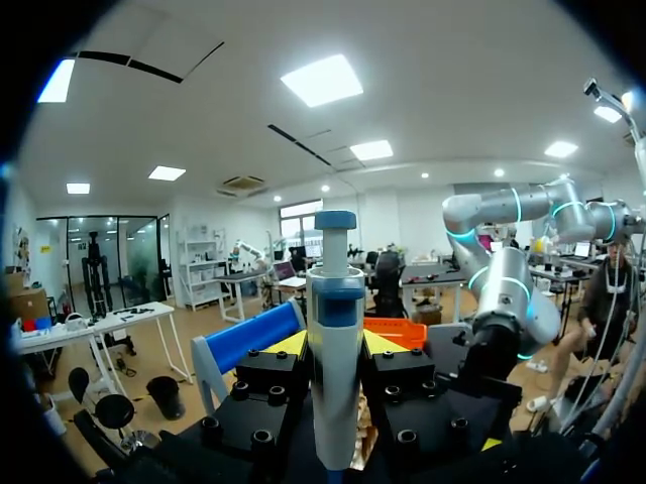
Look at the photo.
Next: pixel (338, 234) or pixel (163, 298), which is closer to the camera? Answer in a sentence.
Pixel (338, 234) is nearer the lens.

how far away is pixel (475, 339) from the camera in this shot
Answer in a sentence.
Pixel (475, 339) sits about 0.2 m away.

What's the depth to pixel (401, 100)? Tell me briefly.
Maybe 1.8 m.

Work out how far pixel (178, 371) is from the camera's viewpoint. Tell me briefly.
Looks like 1.4 m.

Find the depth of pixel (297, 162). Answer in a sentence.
That's 3.5 m.

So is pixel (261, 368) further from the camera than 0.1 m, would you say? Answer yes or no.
no

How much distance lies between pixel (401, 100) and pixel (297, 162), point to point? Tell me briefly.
Just about 2.2 m.

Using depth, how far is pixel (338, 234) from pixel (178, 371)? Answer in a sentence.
I'd say 2.4 m.

